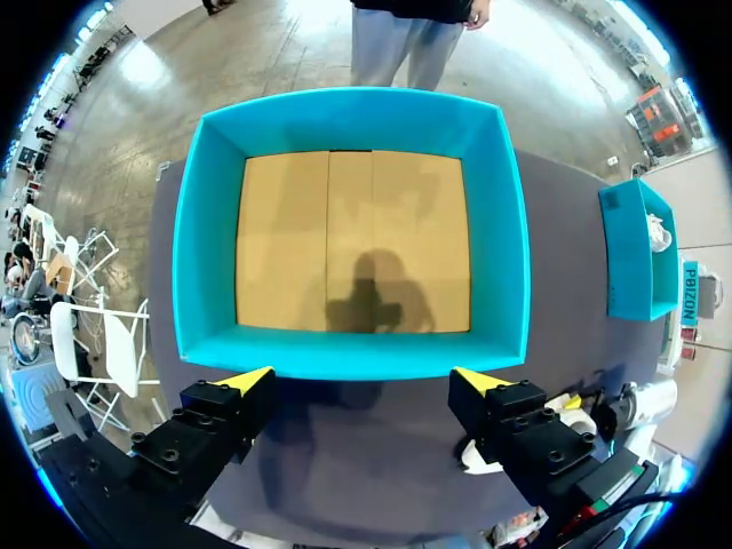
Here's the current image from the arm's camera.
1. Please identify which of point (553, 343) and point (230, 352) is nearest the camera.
Point (230, 352)
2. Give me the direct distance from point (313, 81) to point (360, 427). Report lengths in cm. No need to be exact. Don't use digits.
One hundred sixty-seven centimetres
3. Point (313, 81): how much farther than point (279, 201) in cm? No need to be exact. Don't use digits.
Seventy-six centimetres
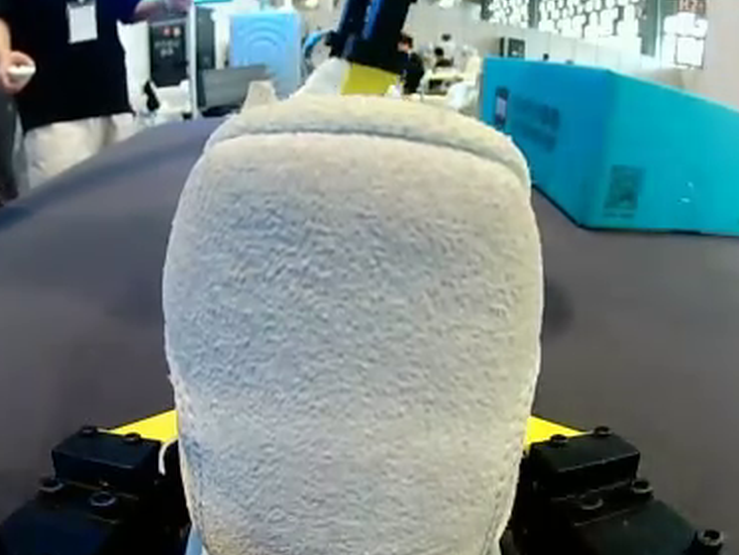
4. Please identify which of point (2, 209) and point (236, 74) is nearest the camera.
Point (2, 209)
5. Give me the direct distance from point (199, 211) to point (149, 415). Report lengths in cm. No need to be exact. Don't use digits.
Thirteen centimetres
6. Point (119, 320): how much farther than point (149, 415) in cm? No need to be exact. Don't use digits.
Five centimetres
